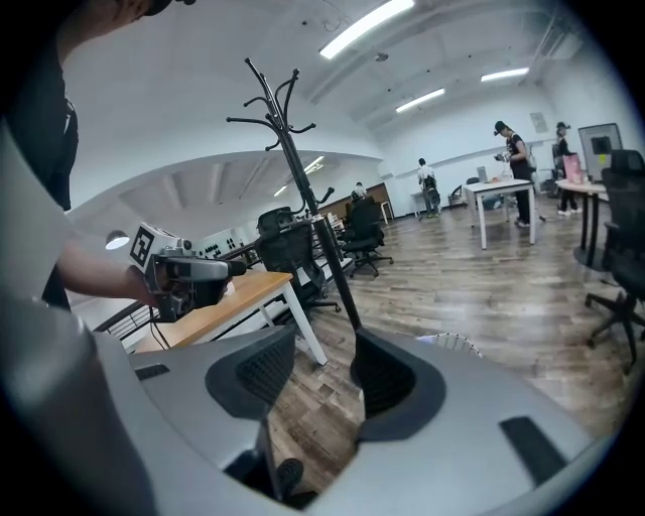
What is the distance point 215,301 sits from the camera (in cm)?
23.0

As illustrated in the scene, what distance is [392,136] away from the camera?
385.7 centimetres

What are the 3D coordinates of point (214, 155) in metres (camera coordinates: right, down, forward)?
(-1.281, -1.169, 1.341)

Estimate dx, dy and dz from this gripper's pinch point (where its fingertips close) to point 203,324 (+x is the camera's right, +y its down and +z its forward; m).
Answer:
(-0.546, 0.256, 0.443)

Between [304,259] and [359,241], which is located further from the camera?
[359,241]

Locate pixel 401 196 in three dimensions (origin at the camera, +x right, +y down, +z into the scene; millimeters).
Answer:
(2618, -2053, 4653)

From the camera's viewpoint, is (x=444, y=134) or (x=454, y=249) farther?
(x=444, y=134)

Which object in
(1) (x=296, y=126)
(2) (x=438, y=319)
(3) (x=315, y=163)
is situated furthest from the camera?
(3) (x=315, y=163)

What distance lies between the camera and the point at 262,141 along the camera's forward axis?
68.86 inches

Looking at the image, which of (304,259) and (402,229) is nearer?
(304,259)

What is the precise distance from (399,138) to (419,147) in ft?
2.29

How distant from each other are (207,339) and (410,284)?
175.1cm

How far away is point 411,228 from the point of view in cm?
342.0

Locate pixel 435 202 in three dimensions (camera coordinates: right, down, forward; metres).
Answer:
(3.127, -1.527, 3.585)

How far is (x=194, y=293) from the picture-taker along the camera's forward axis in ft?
0.69

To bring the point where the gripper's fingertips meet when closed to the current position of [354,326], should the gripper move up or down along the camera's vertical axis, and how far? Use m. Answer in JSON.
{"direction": "down", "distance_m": 0.299}

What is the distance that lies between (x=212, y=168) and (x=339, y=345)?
5.33 m

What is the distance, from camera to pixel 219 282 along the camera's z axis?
22.1 cm

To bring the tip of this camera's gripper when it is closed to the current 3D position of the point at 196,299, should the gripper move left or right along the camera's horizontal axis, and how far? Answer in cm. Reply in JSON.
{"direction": "left", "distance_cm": 21.8}

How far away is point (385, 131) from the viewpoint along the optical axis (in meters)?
3.90

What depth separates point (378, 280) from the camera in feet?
6.07

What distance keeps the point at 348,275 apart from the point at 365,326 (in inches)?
45.05

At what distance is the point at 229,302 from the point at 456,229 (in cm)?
345.2

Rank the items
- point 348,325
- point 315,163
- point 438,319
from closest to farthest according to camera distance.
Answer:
point 438,319, point 348,325, point 315,163

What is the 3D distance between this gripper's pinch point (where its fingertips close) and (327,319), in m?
1.51

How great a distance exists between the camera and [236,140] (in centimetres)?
150.1

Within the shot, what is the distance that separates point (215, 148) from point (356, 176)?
5.15 m
